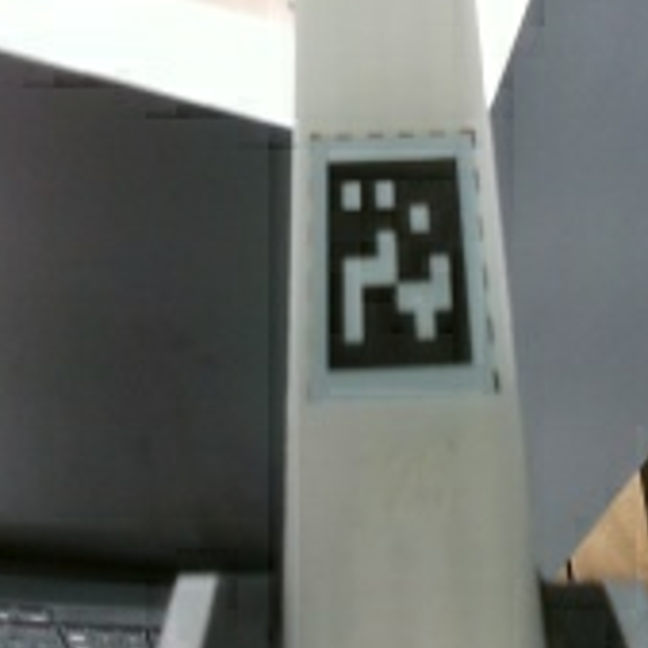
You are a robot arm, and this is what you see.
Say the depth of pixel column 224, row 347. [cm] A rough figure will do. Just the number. 29
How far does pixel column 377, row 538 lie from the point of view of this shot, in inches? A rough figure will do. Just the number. 3
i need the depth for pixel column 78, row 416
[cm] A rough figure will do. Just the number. 32
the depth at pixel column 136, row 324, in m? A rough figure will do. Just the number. 0.28
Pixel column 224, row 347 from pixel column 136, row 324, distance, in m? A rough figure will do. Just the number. 0.04
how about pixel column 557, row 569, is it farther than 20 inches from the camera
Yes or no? no
